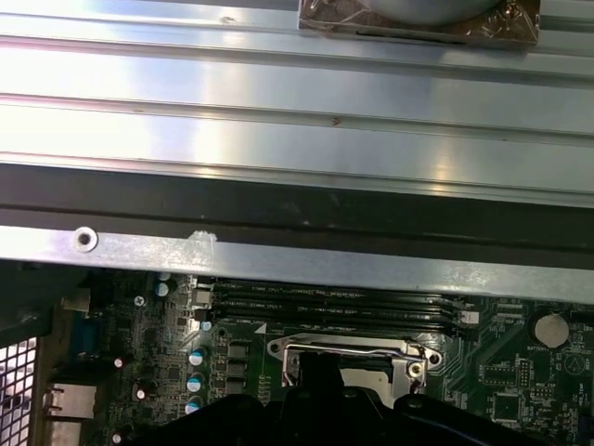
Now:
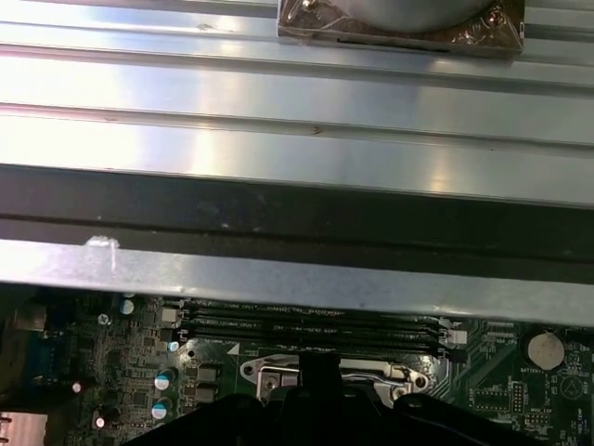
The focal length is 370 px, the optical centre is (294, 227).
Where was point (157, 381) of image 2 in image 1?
[191, 357]
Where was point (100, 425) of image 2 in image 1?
[141, 396]
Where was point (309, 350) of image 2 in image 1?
[331, 330]
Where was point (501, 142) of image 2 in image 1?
[514, 133]
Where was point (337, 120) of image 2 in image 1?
[356, 111]
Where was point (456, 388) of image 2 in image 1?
[467, 365]
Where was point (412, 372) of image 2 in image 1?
[427, 349]
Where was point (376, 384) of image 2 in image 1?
[394, 360]
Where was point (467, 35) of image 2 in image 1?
[483, 28]
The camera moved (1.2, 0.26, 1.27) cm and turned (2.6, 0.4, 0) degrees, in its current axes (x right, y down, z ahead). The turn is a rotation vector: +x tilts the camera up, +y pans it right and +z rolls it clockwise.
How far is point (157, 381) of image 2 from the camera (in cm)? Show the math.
In image 1: (191, 357)
Lens distortion: small
Corrected for the turn = (191, 357) rotated by (-2.6, -0.4, 0) degrees = (186, 376)
Disparity in x = 186 − 157 = 29 px
Pixels from centre = 186 − 294 = -108 px
Depth = (focal length × move right − pixels from centre × move ahead) / disparity = (370 × 1.2 − (-108) × 1.27) / 29 = (444 − (-137.16)) / 29 = 581.16 / 29 = 20.0 cm
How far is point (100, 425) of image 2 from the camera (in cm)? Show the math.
In image 1: (141, 396)
Lens distortion: small
Corrected for the turn = (141, 396) rotated by (-2.6, -0.4, 0) degrees = (135, 417)
Disparity in x = 135 − 100 = 35 px
Pixels from centre = 135 − 294 = -159 px
Depth = (focal length × move right − pixels from centre × move ahead) / disparity = (370 × 1.2 − (-159) × 1.27) / 35 = (444 − (-201.93)) / 35 = 645.93 / 35 = 18.5 cm
